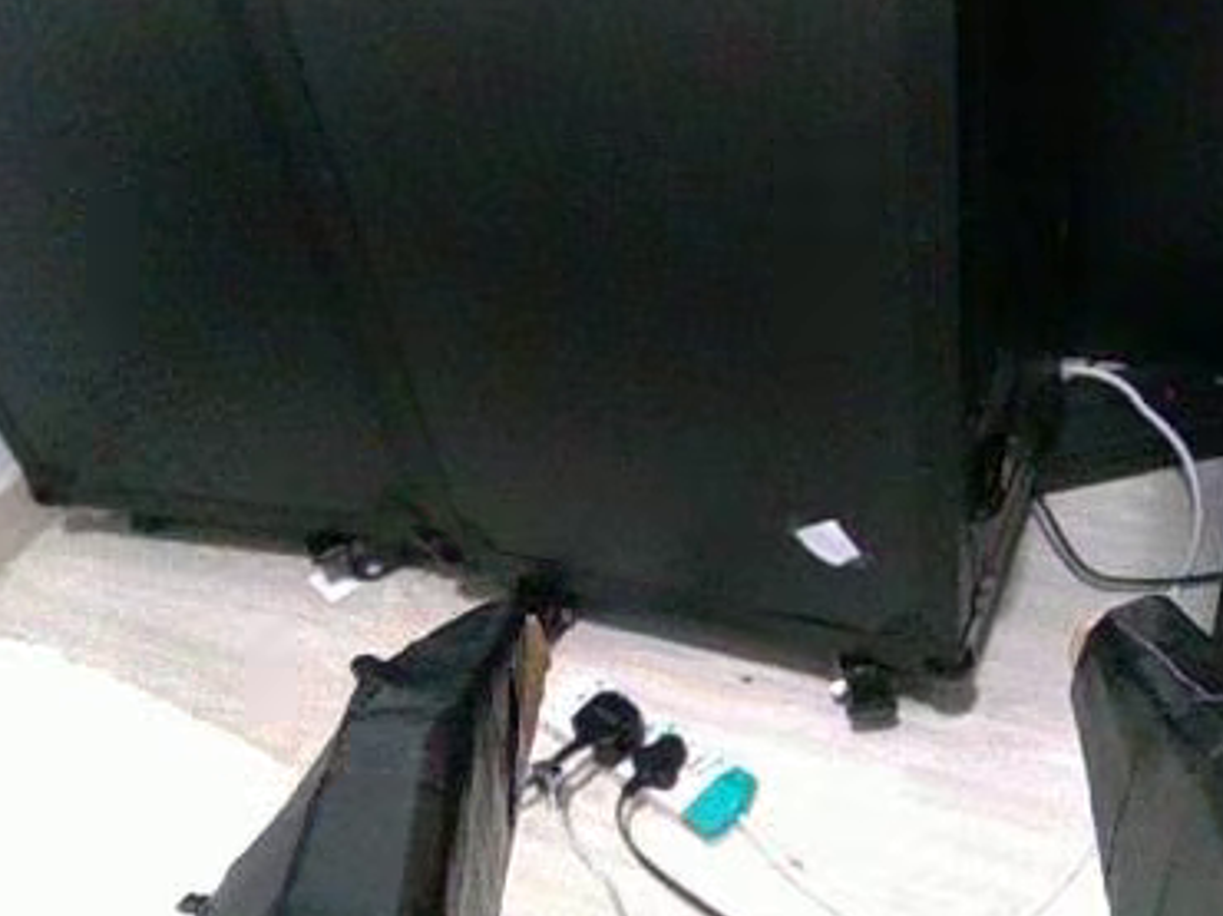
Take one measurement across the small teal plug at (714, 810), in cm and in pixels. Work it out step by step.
Physical size ≈ 5.8 cm
Endpoints: (693, 832), (751, 774)
Size in the image = √((751 - 693)² + (832 - 774)²) = 82 px
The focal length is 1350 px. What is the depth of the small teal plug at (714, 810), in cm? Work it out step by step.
Depth = focal length × physical size / size in the image = 1350 × 5.8 / 82 = 95.5 cm
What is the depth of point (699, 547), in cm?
94.6
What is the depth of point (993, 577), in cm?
97.8
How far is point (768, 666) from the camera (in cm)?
103.8
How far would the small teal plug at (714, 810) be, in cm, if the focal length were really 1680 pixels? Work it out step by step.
Depth = focal length × physical size / size in the image = 1680 × 5.8 / 82 = 118.8 cm
